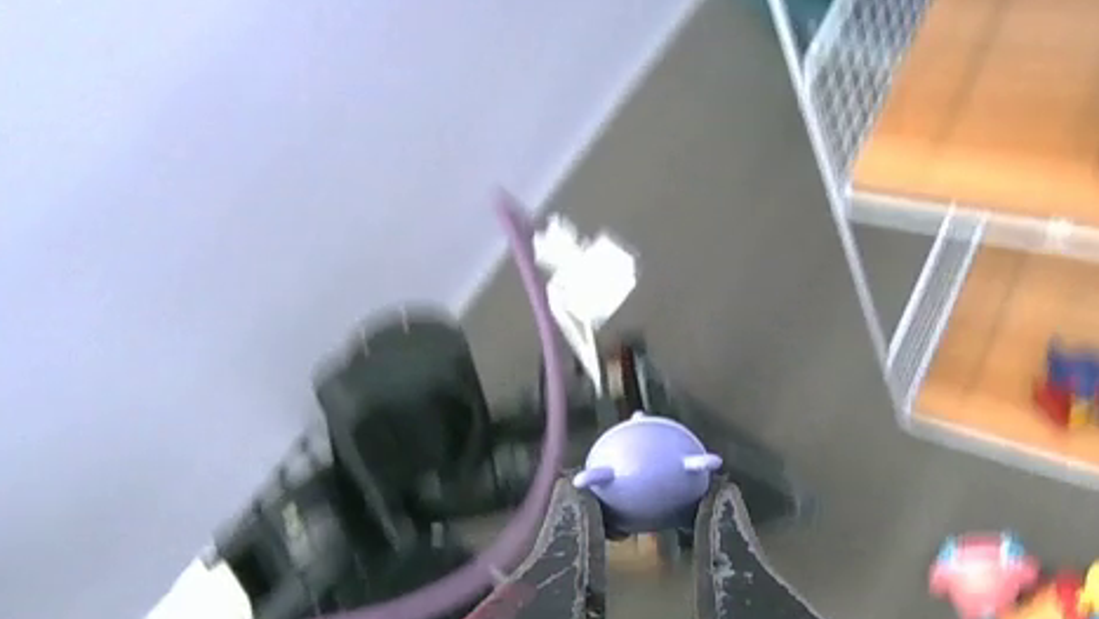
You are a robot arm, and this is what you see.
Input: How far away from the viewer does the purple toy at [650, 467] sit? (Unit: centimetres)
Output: 13.6 centimeters
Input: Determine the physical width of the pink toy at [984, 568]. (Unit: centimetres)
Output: 4.8 centimeters
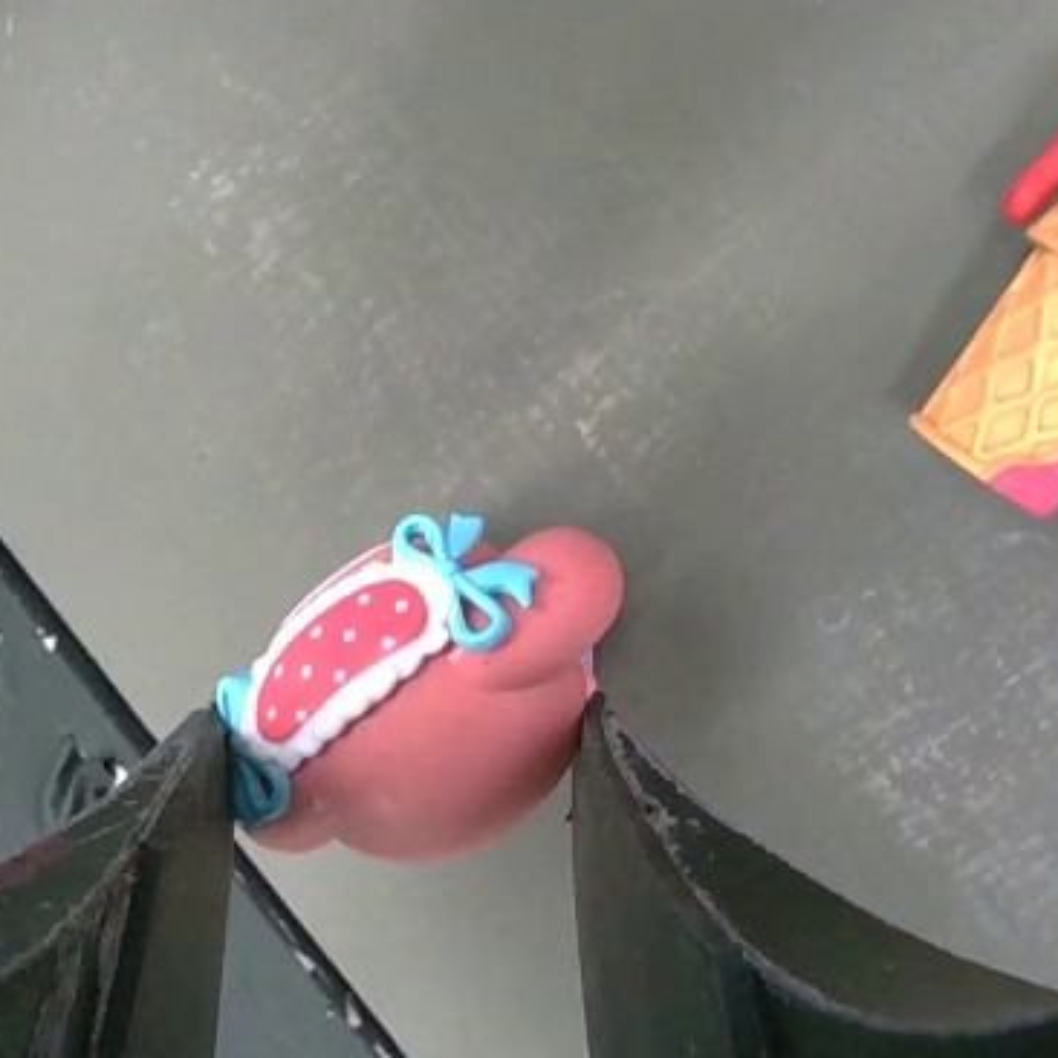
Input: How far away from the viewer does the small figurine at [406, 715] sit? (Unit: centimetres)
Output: 13.1 centimeters
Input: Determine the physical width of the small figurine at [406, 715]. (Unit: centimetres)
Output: 4.1 centimeters
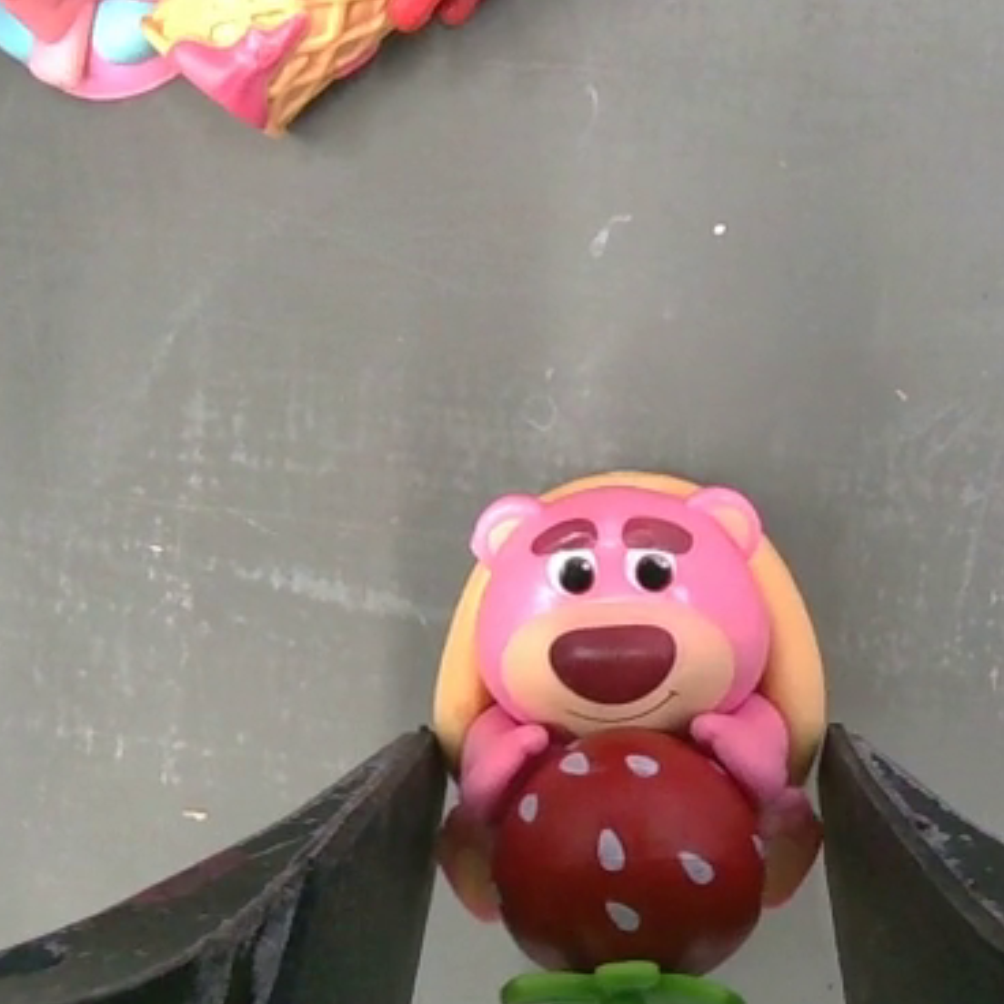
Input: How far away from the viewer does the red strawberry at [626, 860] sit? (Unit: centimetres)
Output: 11.7 centimeters
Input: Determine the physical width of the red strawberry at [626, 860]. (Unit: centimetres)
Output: 3.0 centimeters
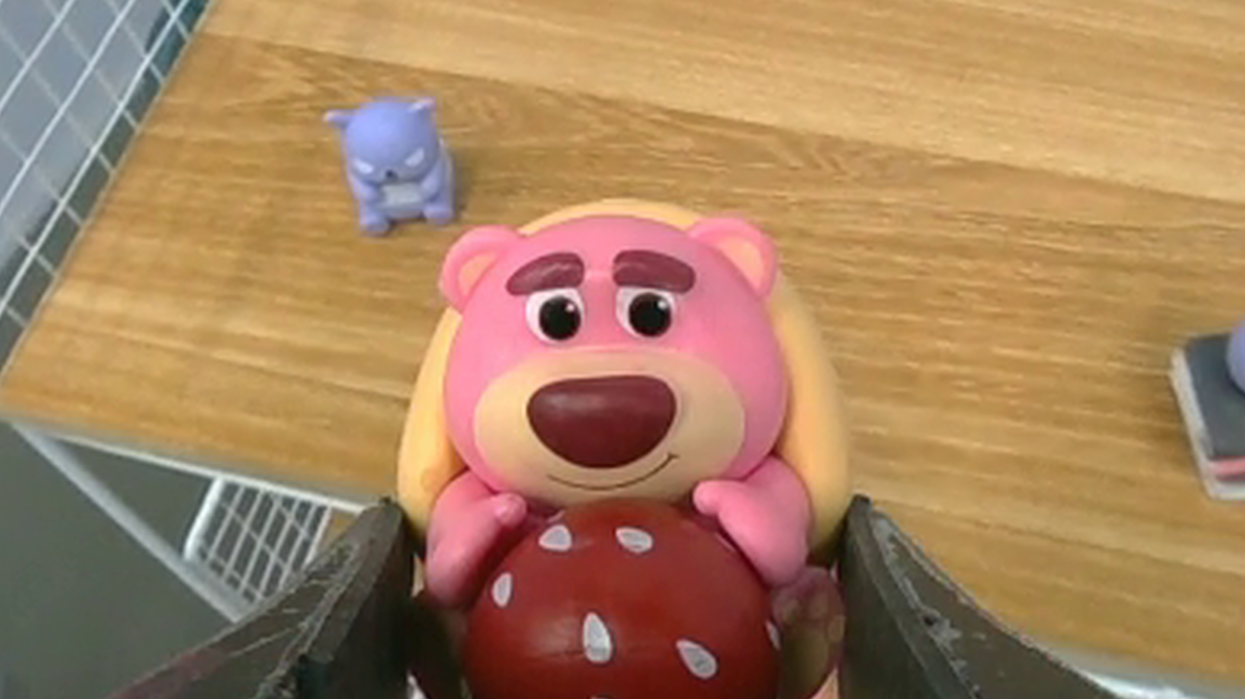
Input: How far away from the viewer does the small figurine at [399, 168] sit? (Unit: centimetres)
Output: 23.5 centimeters
